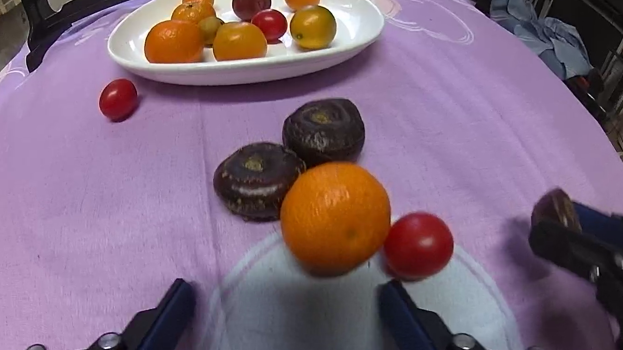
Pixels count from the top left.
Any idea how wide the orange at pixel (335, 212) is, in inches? Approximately 1.7 inches
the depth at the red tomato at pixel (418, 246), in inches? Approximately 4.2 inches
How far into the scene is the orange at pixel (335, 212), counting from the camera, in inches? Approximately 3.8 inches
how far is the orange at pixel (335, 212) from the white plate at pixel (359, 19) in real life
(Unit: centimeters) Approximately 23.5 centimeters
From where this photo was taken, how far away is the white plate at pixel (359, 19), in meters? Approximately 0.228 meters
